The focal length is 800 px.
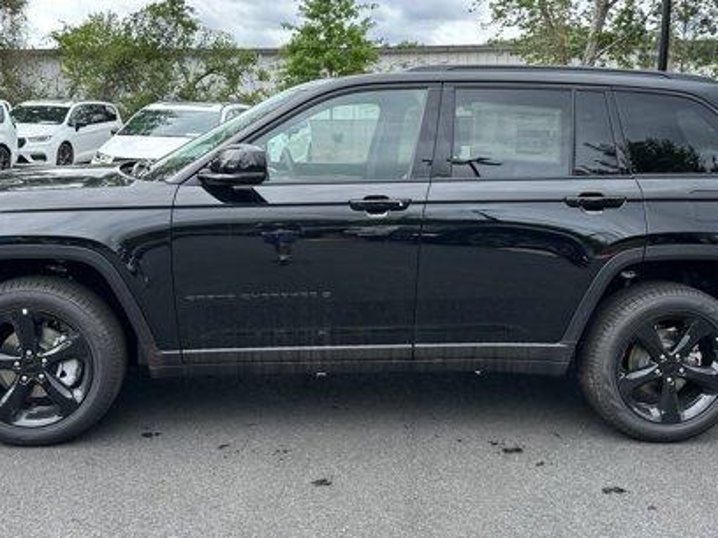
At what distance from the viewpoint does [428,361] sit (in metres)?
3.94

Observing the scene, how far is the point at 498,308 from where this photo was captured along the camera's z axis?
3.89 meters

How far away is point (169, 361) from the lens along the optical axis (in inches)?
150

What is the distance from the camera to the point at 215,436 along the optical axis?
395 centimetres

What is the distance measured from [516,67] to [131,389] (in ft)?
9.05

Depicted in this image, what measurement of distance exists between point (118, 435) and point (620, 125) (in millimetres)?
2906

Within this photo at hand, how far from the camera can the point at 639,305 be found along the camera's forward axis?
13.0 ft

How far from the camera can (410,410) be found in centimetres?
435

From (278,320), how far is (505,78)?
163 cm

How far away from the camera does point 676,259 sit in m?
3.93

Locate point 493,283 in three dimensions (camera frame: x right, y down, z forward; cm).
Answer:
(64, 7, 385)

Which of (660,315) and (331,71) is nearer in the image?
(660,315)

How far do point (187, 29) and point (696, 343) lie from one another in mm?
24184

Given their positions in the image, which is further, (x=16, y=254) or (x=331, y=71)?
(x=331, y=71)

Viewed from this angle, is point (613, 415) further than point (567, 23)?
No

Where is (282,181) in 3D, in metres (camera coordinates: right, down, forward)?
(-0.36, -0.41, 3.75)

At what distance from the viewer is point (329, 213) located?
3692 mm

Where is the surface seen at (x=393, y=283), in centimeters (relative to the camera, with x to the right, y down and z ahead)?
(16, 7, 380)

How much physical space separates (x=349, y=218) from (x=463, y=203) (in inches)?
21.5

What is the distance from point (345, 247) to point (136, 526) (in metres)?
1.49

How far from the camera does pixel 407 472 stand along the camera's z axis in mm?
3619
